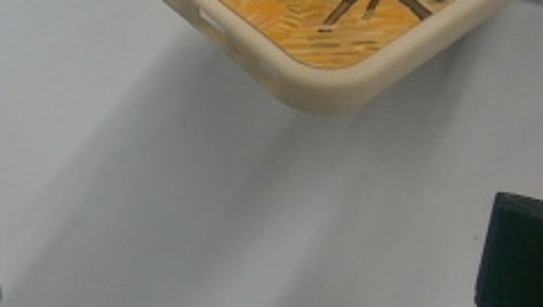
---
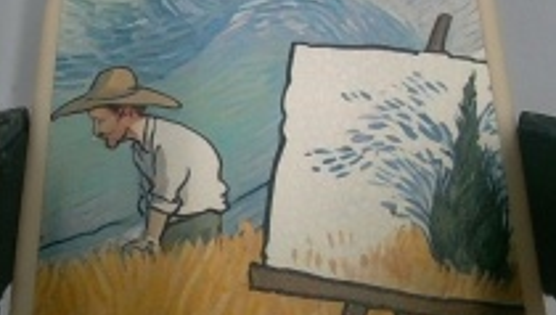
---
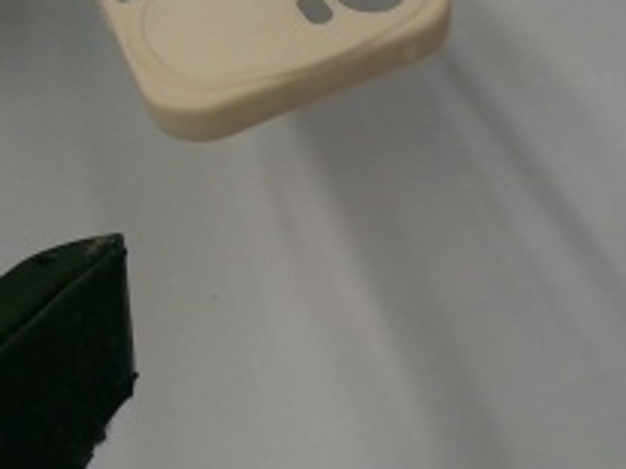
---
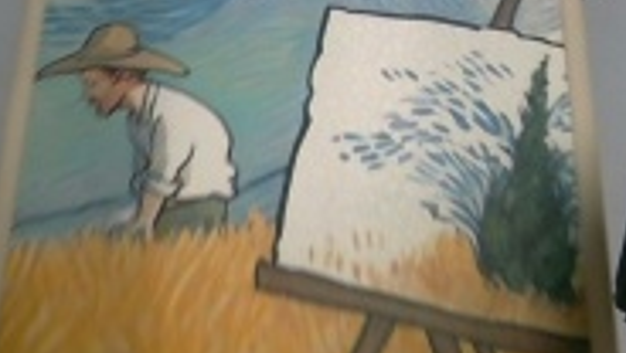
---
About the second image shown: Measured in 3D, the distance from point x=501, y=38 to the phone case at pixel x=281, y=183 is 0.19 m.
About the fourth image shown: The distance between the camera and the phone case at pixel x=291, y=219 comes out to 0.09 m.
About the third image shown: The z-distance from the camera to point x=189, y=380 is 0.25 m.
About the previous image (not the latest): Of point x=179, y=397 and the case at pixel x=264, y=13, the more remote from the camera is point x=179, y=397.
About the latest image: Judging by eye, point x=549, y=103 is 0.10 m from the camera.
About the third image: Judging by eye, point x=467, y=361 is 0.23 m from the camera.
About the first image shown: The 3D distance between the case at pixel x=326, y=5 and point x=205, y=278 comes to 0.11 m.
